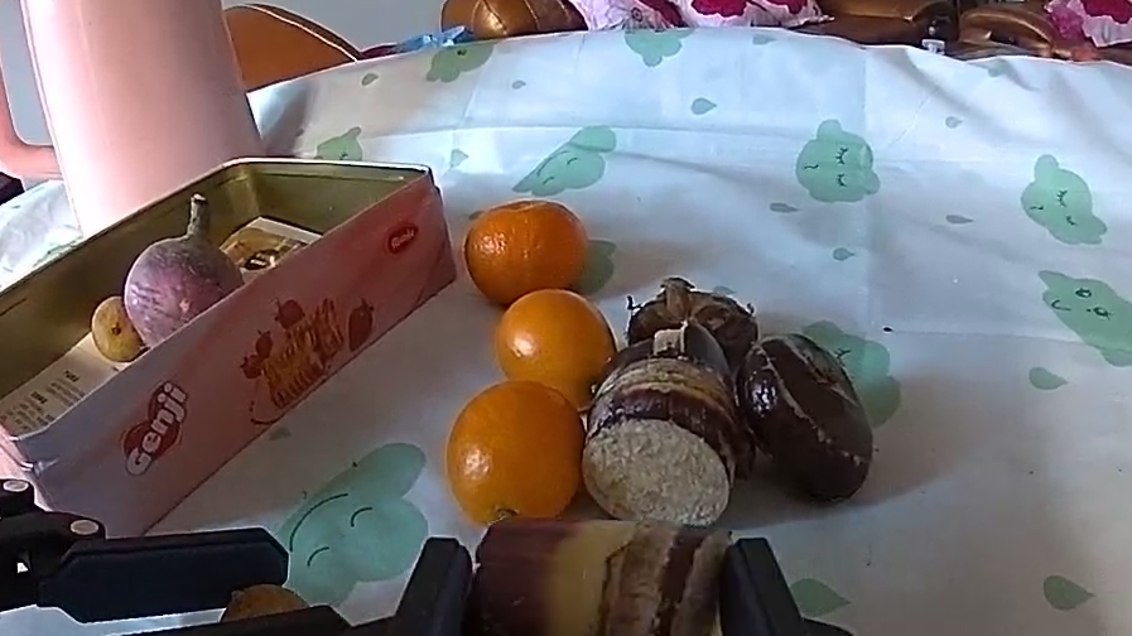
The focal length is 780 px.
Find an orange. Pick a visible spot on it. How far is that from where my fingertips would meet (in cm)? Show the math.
Where the fingertips would meet: pixel (598, 573), depth ≈ 12.9 cm
Orange: pixel (515, 444), depth ≈ 18.6 cm
Forward = object depth - fingertip depth = 18.6 - 12.9 = 5.7 cm
Right of the fingertips ≈ -1.9 cm
Down from the fingertips ≈ -1.6 cm
Straight-line distance = √(forward² + right² + down²) = √(5.7² + (-1.9)² + (-1.6)²) = 6.2 cm
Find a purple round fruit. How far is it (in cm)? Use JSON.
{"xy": [186, 273], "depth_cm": 26.9}
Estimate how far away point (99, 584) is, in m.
0.136
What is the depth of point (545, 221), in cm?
28.8
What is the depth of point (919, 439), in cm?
20.8
